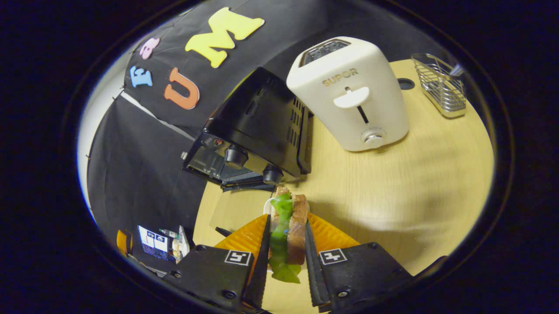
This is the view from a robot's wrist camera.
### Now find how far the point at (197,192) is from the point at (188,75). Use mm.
932 millimetres

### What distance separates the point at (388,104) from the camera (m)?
0.117 metres

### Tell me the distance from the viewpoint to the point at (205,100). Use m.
0.676 metres

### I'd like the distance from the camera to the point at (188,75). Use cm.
49.4 centimetres

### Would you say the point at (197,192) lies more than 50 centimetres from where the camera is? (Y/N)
Y

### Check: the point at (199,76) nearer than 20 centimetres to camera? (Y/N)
N

